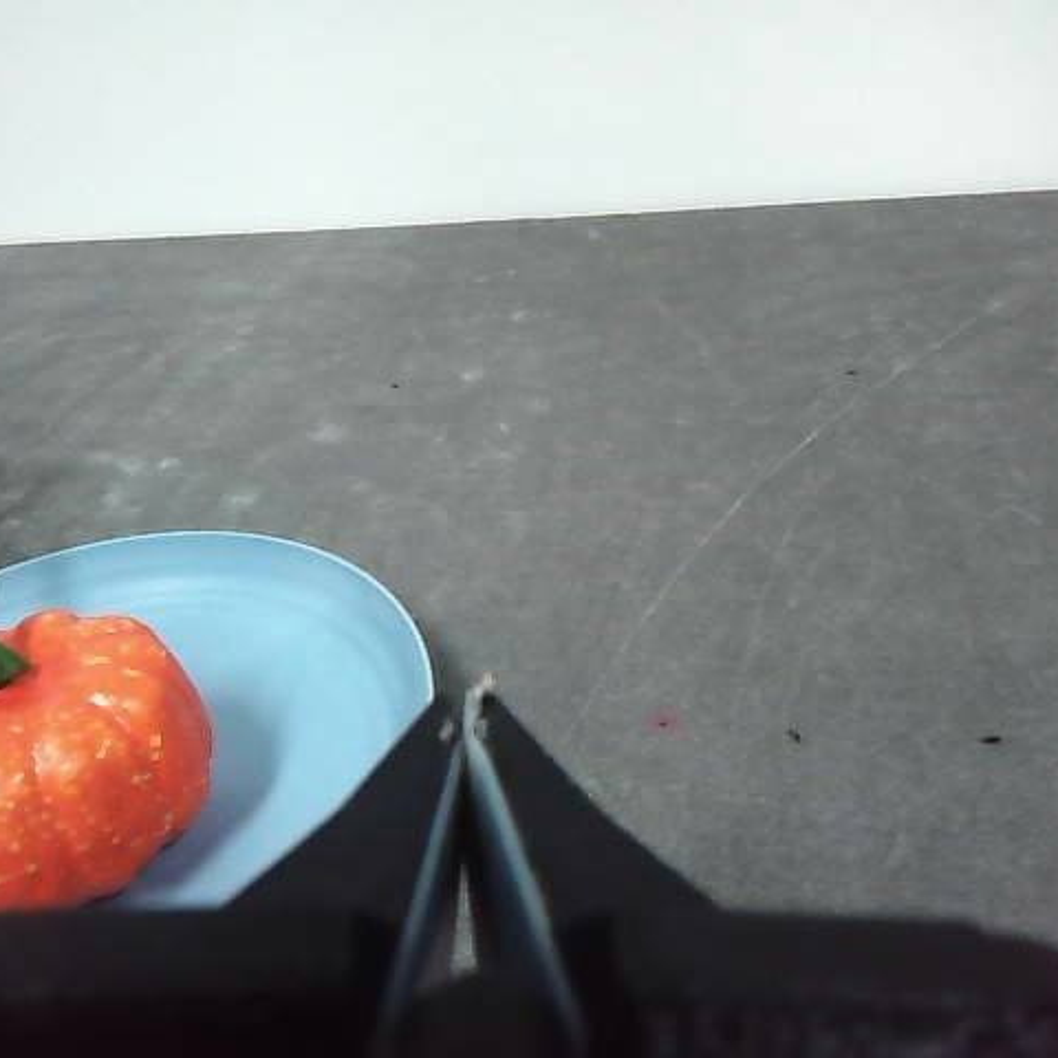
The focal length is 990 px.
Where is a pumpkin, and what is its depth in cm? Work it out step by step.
Location: (42, 761)
Edges: (10, 684), (101, 895)
Apparent size = √((101 − 10)² + (895 − 684)²) = 230 px
Real size ≈ 5.6 cm
Distance = focal length × real size / apparent size = 990 × 5.6 / 230 = 24.1 cm
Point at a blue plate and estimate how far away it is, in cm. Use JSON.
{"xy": [296, 629], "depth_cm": 33.7}
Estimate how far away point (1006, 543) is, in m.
0.35
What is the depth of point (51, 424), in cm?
50.9
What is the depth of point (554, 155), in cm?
71.4
